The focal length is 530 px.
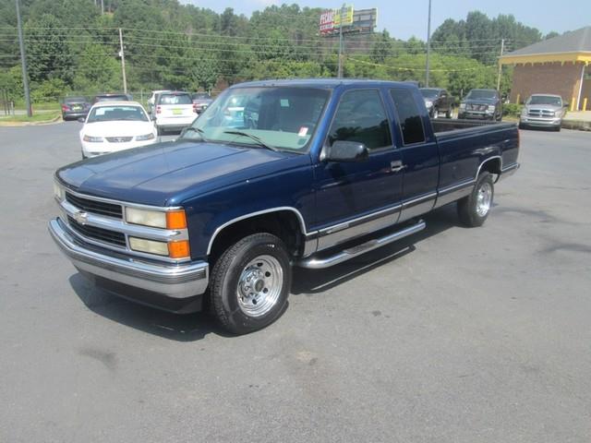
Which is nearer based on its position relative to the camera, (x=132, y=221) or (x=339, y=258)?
(x=132, y=221)

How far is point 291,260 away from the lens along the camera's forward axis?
15.2 ft

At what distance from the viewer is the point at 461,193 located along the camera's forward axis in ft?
22.0

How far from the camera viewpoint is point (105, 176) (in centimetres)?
402

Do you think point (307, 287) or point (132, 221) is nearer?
point (132, 221)

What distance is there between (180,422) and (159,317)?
149cm

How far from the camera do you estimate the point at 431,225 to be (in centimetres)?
754

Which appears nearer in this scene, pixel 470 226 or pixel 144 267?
pixel 144 267

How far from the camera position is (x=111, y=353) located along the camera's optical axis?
3.84m

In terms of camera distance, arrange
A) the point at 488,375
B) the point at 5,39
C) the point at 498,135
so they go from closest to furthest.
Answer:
the point at 488,375
the point at 498,135
the point at 5,39

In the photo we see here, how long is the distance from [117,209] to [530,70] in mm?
43518

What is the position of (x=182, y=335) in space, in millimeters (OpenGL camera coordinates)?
(-892, -900, -4145)

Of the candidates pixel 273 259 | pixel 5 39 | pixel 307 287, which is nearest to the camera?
pixel 273 259

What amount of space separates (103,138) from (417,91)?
7517 mm

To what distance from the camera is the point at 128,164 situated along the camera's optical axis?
427cm

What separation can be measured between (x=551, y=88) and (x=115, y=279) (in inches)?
1637

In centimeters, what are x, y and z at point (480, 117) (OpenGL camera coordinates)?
(905, 508, -2567)

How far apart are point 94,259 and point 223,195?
110 cm

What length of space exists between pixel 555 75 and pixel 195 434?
42162mm

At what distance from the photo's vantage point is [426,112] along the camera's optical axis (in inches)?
231

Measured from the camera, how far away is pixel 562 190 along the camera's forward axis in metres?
10.1

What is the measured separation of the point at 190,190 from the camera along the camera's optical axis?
3.58 m

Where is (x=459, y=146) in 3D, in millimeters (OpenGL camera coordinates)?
(1982, 910, -6352)
